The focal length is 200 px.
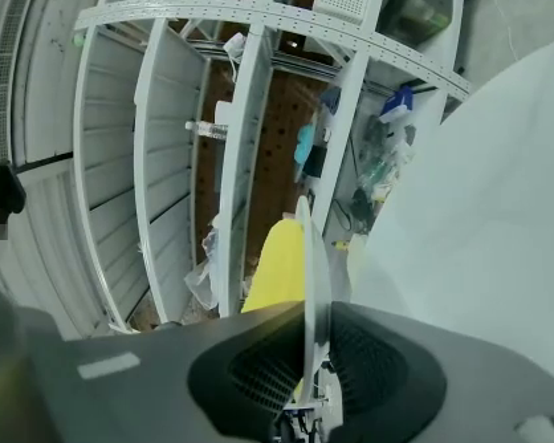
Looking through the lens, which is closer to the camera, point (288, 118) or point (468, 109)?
point (468, 109)

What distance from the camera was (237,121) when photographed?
0.72 meters

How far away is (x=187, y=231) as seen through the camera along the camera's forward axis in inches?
60.32

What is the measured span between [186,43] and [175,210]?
3.156 ft

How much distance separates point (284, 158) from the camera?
1363 mm

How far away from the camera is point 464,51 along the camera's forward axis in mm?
522

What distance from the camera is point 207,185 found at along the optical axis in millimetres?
1471

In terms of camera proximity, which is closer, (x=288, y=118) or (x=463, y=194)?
(x=463, y=194)

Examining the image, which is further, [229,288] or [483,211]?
[229,288]

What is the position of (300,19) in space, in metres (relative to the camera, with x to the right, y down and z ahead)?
(0.042, -0.741, 0.534)

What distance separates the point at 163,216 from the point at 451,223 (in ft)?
4.21

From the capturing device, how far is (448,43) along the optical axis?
47.8 cm

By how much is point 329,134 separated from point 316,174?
0.19 metres

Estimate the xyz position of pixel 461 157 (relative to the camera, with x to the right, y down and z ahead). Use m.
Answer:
(0.140, -0.049, 0.108)

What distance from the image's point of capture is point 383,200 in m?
0.94

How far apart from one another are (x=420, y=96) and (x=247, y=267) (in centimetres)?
170.9

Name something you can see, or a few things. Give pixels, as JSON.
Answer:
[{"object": "corn", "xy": [273, 265]}, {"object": "plate", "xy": [308, 246]}]

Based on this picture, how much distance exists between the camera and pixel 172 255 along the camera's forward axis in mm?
1322
